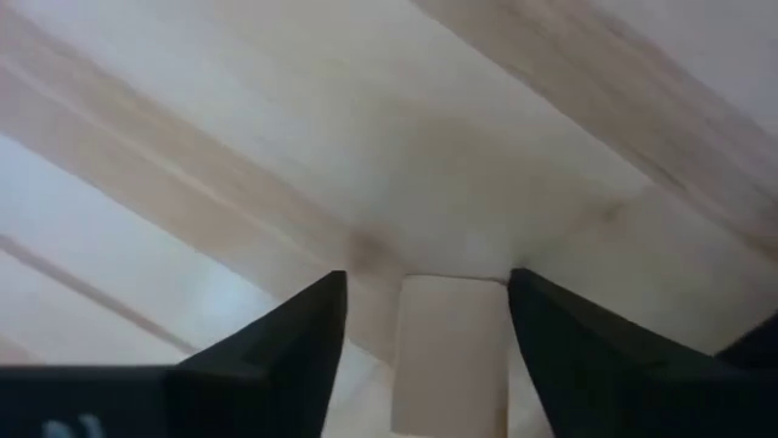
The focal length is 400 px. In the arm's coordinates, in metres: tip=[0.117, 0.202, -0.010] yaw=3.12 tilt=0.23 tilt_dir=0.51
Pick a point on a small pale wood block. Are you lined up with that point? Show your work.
Small pale wood block: at (450, 399)
Where the gripper would land: (431, 289)
Gap right in the image ≈ 0.008 m
Gap up in the image ≈ -0.019 m
Image right, in the arm's axes = (cos(yaw), sin(yaw)) = (cos(3.12), sin(3.12)) = (-1.000, 0.022)
Image up, in the arm's axes = (-sin(yaw), cos(yaw)) = (-0.022, -1.000)
Move = gap right * image right + gap up * image up = 0.008 * (-1.000, 0.022) + (-0.019) * (-0.022, -1.000) = (-0.008, 0.019) m
New position = tip + move = (0.117, 0.202) + (-0.008, 0.019) = (0.109, 0.221) m
Length of the move = sqrt((-0.008)^2 + 0.019^2) = 0.021 m
Lined up (within 0.02 m)? 0.021 >= 0.02, so no
